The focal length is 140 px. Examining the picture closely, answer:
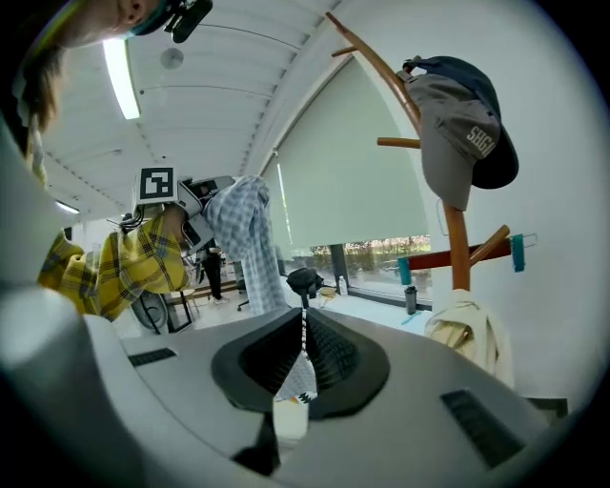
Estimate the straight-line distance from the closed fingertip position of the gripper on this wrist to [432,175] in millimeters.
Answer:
240

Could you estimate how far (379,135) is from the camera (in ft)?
2.627

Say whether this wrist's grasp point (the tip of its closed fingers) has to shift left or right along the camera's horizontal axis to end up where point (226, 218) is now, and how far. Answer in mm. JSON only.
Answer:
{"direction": "left", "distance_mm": 144}

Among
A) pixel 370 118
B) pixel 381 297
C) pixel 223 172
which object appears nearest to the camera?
pixel 370 118

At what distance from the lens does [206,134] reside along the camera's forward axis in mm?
1707

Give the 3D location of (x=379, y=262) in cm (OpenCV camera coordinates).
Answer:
(62.4, 18.3, 112.2)

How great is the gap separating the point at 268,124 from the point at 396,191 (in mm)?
1989

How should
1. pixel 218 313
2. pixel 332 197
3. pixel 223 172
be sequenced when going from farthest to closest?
pixel 223 172 > pixel 218 313 > pixel 332 197

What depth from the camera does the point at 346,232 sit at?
3.982 ft

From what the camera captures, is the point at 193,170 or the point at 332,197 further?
the point at 193,170

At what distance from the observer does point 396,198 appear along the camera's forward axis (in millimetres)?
811

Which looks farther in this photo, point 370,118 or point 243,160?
point 243,160

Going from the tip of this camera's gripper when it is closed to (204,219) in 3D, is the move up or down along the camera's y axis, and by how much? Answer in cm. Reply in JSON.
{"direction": "up", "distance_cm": 9.2}

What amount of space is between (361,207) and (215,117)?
2277 mm

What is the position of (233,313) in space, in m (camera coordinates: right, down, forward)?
(-1.183, 1.201, 2.104)

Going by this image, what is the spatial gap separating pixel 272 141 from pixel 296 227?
1.445 m

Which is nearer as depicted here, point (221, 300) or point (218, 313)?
point (218, 313)

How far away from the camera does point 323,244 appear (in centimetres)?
149.4

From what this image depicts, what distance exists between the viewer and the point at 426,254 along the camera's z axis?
0.223m

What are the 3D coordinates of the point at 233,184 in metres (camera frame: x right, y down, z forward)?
(-0.144, -0.114, 0.263)

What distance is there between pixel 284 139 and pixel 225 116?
934 millimetres

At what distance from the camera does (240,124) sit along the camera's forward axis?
174.3 centimetres

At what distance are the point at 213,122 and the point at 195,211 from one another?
7.920 feet

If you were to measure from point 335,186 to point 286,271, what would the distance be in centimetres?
206.0

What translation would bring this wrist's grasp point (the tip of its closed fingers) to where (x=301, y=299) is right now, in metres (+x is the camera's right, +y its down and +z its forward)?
(-0.035, 0.618, 1.461)

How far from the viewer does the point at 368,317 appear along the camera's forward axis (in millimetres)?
915

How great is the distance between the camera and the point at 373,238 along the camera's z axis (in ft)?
3.305
